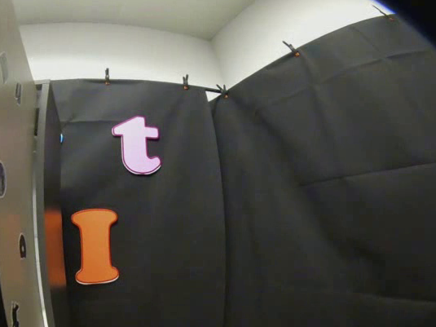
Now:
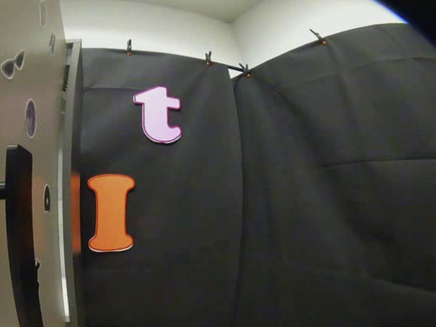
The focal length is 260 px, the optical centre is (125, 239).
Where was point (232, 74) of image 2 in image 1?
[210, 97]
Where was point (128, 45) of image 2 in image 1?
[105, 74]
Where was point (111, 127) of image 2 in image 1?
[91, 162]
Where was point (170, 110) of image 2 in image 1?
[149, 140]
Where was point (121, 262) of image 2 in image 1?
[107, 294]
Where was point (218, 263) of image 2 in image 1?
[204, 288]
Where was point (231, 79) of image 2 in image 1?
[208, 102]
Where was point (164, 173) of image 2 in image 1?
[145, 204]
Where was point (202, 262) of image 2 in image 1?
[188, 287]
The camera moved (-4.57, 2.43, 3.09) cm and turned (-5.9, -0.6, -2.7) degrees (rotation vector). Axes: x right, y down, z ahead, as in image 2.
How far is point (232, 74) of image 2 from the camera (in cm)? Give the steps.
Match in image 1: (210, 97)
Lens distortion: too large to triangulate
Estimated depth ~ 90.4 cm
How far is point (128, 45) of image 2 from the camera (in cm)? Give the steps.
Match in image 1: (105, 74)
Lens distortion: too large to triangulate
Estimated depth ~ 81.4 cm
